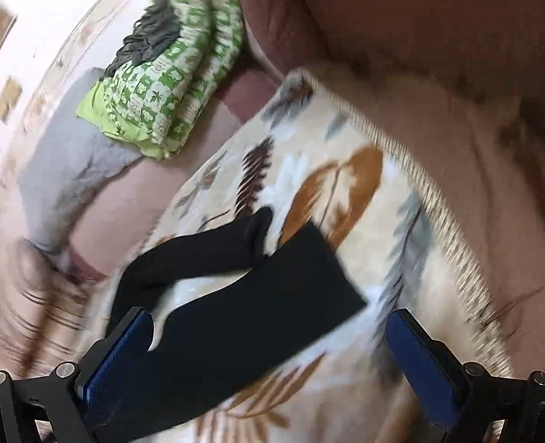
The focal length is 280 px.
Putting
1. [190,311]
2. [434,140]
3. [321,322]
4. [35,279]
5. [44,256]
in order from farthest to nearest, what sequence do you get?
[44,256] > [35,279] > [190,311] > [434,140] > [321,322]

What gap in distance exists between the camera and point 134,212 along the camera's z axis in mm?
668

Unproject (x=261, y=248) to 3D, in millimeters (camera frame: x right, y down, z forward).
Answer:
(-12, 28, 288)

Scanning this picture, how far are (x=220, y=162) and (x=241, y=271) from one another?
0.31 metres

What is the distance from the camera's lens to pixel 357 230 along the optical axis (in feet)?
0.74

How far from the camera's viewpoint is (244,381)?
0.20 meters

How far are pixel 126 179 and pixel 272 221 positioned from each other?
1.598ft

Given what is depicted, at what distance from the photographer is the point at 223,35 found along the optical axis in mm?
482

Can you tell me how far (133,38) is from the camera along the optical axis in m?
0.48

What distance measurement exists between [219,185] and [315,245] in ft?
0.89

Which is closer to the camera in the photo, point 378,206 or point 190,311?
point 378,206

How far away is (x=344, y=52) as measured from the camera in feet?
1.49

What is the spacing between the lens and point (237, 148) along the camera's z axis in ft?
1.67

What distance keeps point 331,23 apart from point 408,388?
0.53 meters

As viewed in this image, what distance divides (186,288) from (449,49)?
39.1 centimetres

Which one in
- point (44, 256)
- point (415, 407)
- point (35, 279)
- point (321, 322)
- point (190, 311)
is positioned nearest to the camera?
point (415, 407)

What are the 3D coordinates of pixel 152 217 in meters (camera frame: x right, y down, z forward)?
(-0.307, -0.011, 0.679)

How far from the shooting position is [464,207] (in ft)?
0.53

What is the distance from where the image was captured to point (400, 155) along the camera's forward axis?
233mm

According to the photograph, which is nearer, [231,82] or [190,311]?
[190,311]

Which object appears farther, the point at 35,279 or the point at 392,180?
the point at 35,279

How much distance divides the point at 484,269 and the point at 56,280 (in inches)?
35.63

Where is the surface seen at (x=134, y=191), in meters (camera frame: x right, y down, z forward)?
(-0.341, -0.077, 0.640)
